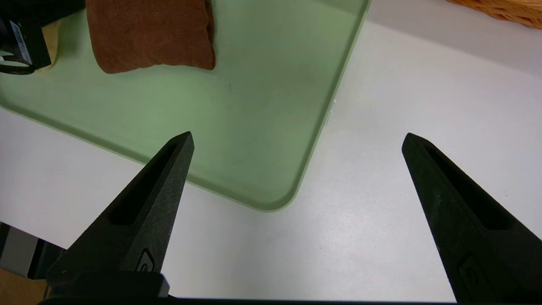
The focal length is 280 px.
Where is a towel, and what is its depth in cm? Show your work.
Position in the image: (149, 33)
Edges: (90, 36), (214, 33)
Size in the image = sqrt((214 - 90)^2 + (36 - 33)^2) = 124 px
Physical size ≈ 11.7 cm
Distance from the camera = focal length * physical size / size in the image = 280 * 11.7 / 124 = 26.4 cm
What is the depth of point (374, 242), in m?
0.30
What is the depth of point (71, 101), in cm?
31.9
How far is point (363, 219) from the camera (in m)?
0.30
